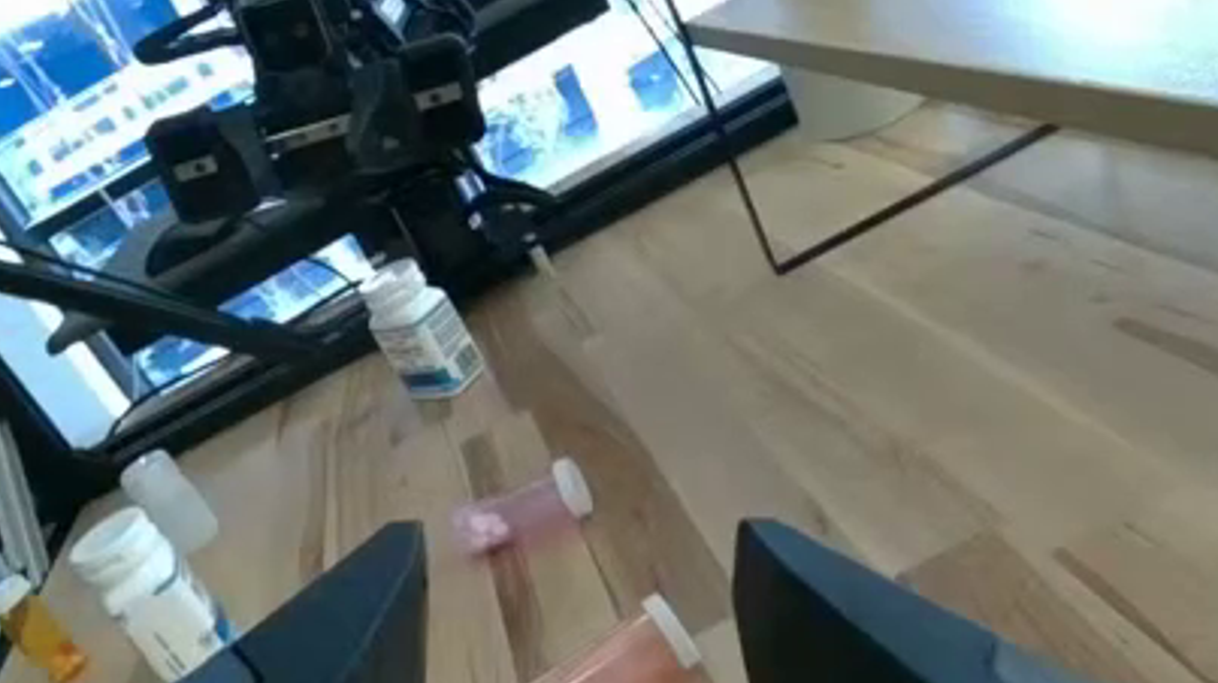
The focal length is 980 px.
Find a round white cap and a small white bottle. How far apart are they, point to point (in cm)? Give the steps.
Round white cap: at (10, 590), depth ≈ 52.2 cm
Small white bottle: at (418, 330), depth ≈ 59.4 cm
Gap across the image ≈ 25.7 cm
Depth gap = 59.4 − 52.2 = 7.2 cm
Straight-line distance = √(gap across the image² + depth gap²) = √(25.7² + 7.2²) = 26.7 cm
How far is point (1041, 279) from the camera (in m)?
0.42
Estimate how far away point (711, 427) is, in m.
0.45
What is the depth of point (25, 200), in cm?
252.3
